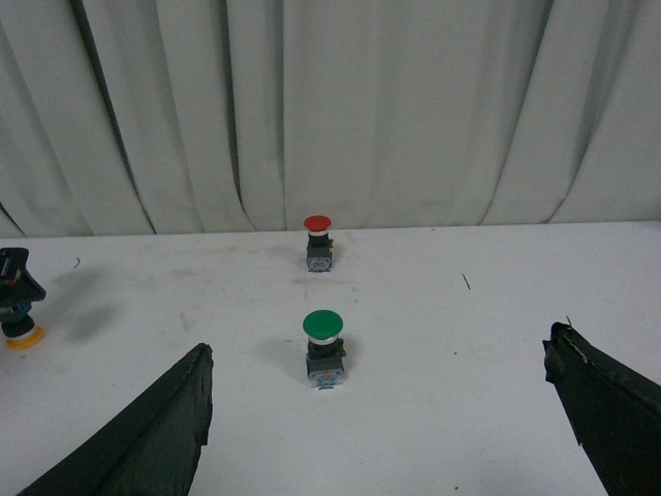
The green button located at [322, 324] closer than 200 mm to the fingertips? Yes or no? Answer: No.
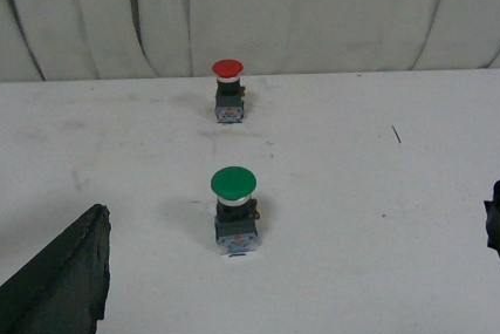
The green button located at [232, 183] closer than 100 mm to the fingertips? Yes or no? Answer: No.
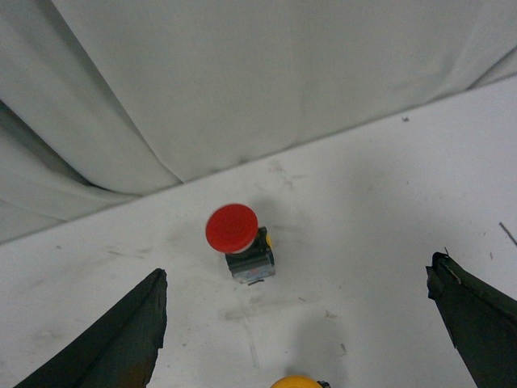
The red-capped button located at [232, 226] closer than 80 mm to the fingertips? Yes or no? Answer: No.
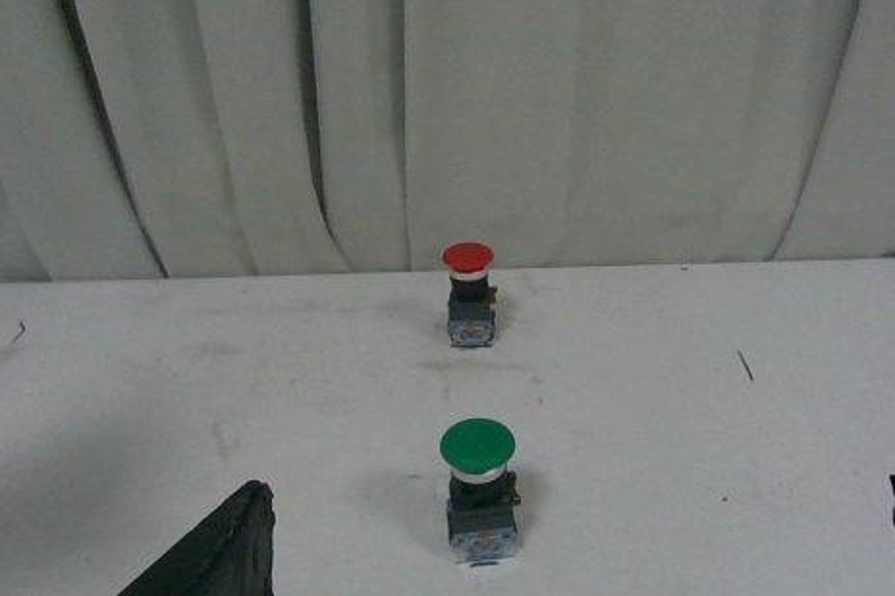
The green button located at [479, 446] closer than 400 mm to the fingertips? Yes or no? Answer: Yes.
